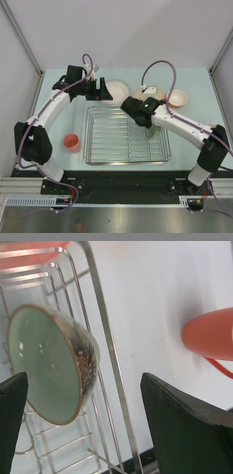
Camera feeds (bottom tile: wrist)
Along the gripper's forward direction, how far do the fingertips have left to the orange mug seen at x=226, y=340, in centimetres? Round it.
13
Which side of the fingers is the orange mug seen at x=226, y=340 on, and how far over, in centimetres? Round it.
20 to the right
